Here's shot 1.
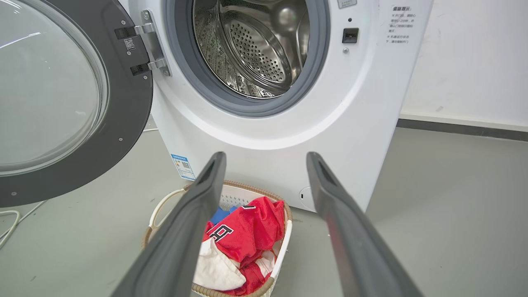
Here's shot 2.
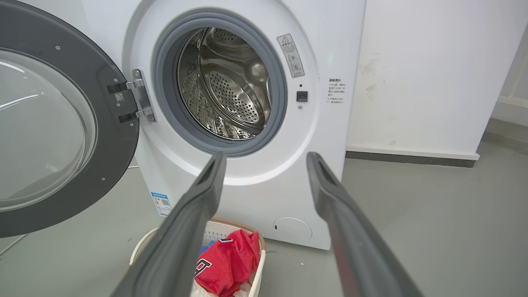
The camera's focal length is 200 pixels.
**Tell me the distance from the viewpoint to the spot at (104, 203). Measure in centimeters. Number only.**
89.0

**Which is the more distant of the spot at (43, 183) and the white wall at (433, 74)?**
white wall at (433, 74)

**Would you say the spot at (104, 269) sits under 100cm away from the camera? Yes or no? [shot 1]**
Yes

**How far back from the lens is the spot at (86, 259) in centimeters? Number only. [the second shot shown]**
64.6

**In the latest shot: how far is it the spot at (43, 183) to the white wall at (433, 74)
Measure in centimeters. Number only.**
130.3

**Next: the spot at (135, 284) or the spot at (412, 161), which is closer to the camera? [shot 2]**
spot at (135, 284)

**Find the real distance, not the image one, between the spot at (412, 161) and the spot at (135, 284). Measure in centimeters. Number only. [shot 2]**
122.7

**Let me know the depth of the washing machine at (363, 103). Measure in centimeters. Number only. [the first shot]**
35.2

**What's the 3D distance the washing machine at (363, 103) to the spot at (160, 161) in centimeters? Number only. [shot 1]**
84.4

